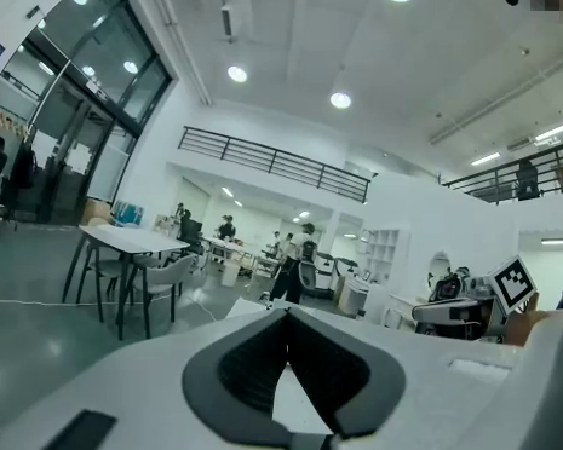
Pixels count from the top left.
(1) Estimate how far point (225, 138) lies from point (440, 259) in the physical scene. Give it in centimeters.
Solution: 602.5
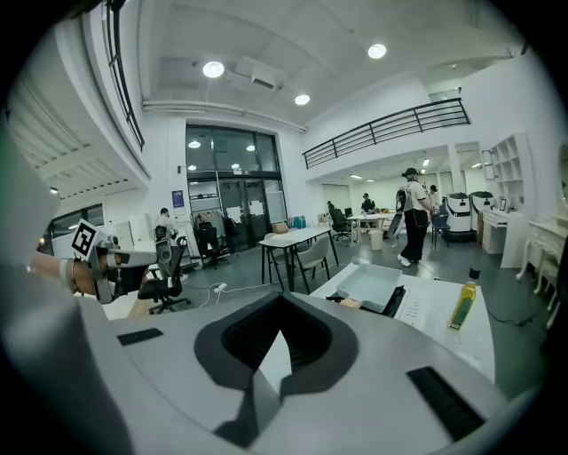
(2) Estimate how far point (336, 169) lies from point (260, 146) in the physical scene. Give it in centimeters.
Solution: 318.6
